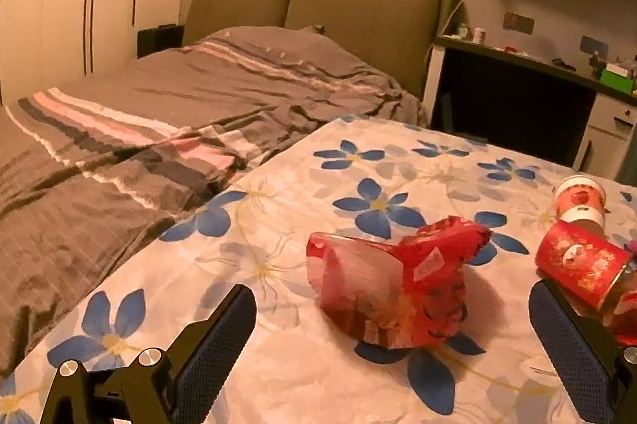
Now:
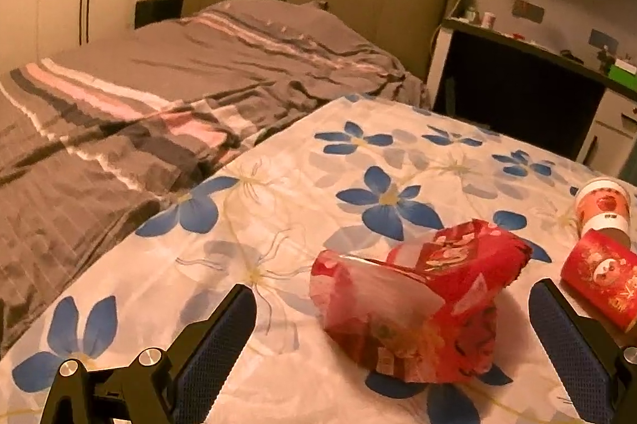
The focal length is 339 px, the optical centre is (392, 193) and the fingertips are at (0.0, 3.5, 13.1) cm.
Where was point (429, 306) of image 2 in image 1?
[399, 277]
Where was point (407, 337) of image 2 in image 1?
[387, 310]
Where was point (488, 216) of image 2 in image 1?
[469, 216]
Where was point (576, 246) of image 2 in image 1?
[546, 235]
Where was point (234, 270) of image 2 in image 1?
[245, 265]
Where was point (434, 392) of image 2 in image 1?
[414, 359]
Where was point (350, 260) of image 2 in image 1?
[335, 239]
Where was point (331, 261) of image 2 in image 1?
[320, 242]
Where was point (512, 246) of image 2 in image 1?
[474, 231]
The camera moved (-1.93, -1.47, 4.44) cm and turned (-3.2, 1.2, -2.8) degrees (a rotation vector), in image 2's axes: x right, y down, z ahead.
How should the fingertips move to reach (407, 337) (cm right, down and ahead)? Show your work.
Match in image 1: (387, 310)
Lens distortion: too large to triangulate
Depth by eye ≈ 16.1 cm
Right of the camera ≈ 0.7 cm
Down from the camera ≈ 7.3 cm
Offset = (right, down, depth) - fingertips = (0.7, 7.3, 16.1) - (0.0, 3.5, 13.1) = (0.7, 3.8, 3.0) cm
If I closed now, would that point be between the fingertips? no
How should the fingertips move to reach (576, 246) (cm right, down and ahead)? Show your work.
Match in image 1: (546, 235)
Lens distortion: too large to triangulate
Depth by eye ≈ 25.5 cm
Right of the camera ≈ 15.6 cm
Down from the camera ≈ 4.5 cm
Offset = (right, down, depth) - fingertips = (15.6, 4.5, 25.5) - (0.0, 3.5, 13.1) = (15.6, 1.0, 12.4) cm
If I closed now, would that point be between the fingertips? no
